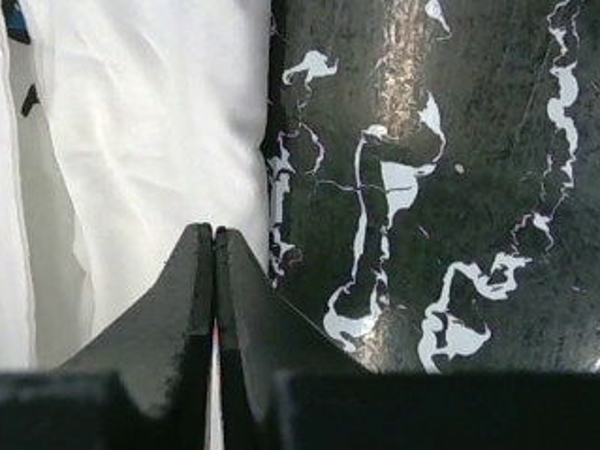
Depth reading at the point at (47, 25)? Roughly 11 inches.
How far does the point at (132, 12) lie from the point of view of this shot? Approximately 10 inches.
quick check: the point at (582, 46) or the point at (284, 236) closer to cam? Should be the point at (582, 46).
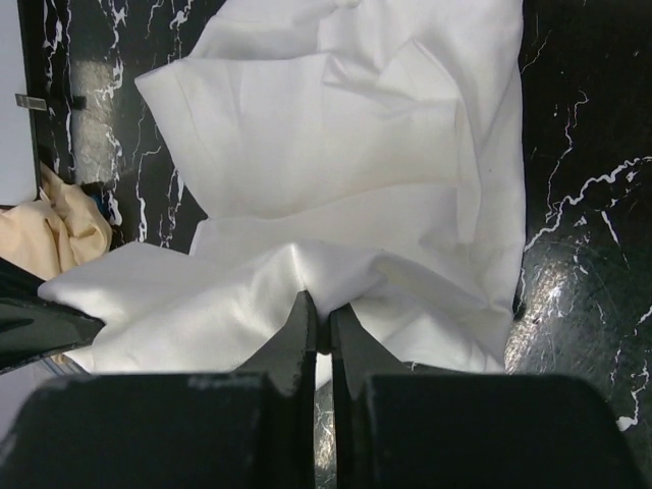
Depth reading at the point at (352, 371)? Roughly 3 inches.
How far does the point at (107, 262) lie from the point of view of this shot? Approximately 9 inches.
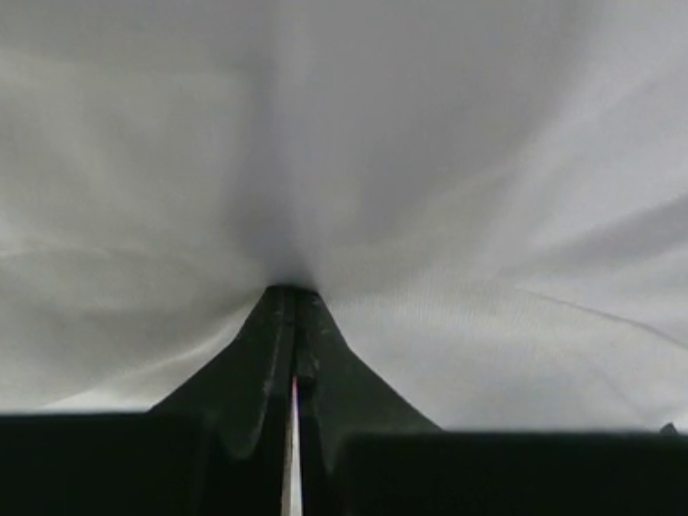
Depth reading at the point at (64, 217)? Roughly 5 inches.
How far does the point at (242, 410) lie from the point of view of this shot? Approximately 3 inches.
